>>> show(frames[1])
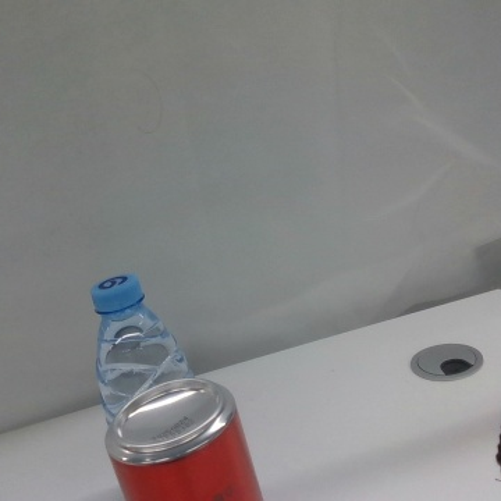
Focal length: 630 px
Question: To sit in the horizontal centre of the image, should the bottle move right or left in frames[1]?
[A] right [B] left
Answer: A

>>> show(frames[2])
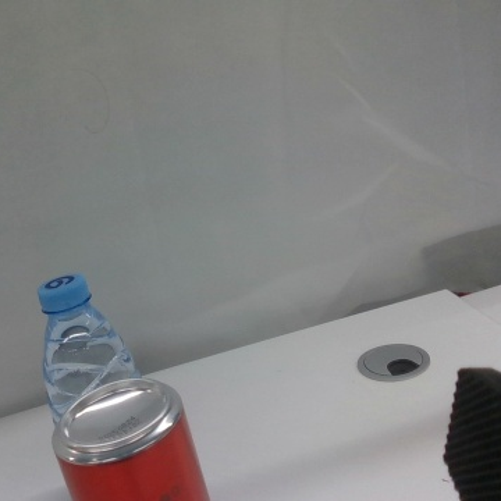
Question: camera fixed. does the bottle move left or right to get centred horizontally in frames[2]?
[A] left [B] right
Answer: B

